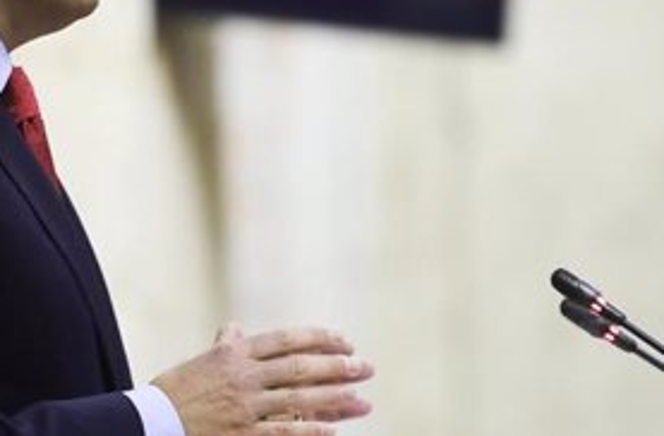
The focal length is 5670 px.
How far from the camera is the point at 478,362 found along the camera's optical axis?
52.3 feet

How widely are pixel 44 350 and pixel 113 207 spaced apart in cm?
588

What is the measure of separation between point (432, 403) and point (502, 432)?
0.91 ft

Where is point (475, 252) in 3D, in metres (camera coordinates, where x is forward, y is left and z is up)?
(15.98, -0.41, -0.10)

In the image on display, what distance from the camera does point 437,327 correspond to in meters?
15.9

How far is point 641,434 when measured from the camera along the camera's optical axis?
53.0ft

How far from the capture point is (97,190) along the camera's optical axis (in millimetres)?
11223

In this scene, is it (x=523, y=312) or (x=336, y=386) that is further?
(x=523, y=312)

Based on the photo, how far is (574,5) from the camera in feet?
53.5

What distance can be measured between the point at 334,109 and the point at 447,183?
1298 millimetres

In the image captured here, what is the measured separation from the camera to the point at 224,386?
216 inches

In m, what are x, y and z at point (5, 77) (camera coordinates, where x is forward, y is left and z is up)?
(5.90, 0.34, 0.15)

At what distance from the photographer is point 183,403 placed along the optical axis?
5475mm

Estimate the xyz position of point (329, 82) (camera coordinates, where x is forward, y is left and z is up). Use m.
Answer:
(14.68, 0.01, 0.35)

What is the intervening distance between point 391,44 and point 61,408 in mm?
10574

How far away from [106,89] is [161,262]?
0.75 meters

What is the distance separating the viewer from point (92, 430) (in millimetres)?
5335

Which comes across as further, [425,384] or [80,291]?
[425,384]

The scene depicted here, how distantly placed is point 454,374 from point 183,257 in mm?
3380

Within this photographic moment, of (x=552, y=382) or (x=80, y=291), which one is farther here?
(x=552, y=382)

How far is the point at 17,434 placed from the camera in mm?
5249
